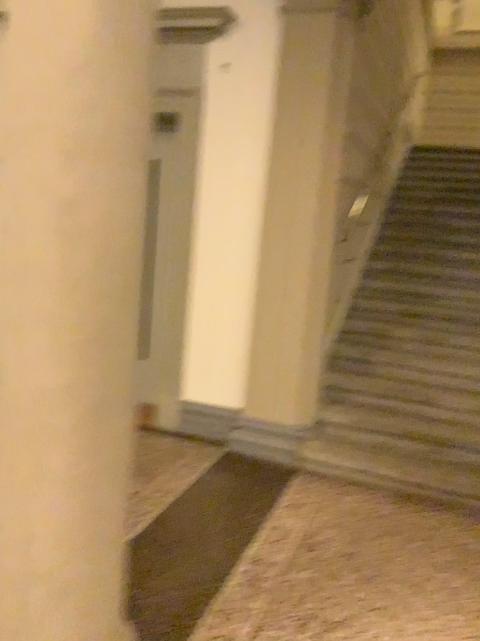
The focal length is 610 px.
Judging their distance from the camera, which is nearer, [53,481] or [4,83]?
[4,83]

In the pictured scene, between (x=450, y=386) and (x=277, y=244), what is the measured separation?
1.64 metres

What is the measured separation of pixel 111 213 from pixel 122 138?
188 millimetres

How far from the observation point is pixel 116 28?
1.47m

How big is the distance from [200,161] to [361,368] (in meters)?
1.96

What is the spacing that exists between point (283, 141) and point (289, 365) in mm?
1402

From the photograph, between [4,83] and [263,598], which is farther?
[263,598]

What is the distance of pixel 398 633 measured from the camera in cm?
241

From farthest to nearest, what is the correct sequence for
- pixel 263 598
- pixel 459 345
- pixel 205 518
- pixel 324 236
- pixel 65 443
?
pixel 459 345 → pixel 324 236 → pixel 205 518 → pixel 263 598 → pixel 65 443

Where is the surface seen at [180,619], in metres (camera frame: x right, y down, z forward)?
(-0.23, 1.14, 2.36)

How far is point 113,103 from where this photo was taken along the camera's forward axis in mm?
1480

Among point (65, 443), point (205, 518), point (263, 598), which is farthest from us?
point (205, 518)

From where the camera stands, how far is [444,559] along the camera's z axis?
3.00 metres

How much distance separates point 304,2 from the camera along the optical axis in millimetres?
3593

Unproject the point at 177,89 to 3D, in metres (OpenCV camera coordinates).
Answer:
(-0.41, -1.51, 3.95)

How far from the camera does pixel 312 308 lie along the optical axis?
154 inches

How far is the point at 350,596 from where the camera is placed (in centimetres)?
262

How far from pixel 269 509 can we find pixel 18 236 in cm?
235

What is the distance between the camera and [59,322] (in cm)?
151

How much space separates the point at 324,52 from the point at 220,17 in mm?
703

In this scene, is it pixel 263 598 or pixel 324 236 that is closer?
pixel 263 598

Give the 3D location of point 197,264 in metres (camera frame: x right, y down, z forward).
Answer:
(-0.28, -0.37, 4.08)

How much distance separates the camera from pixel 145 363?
4.34 meters
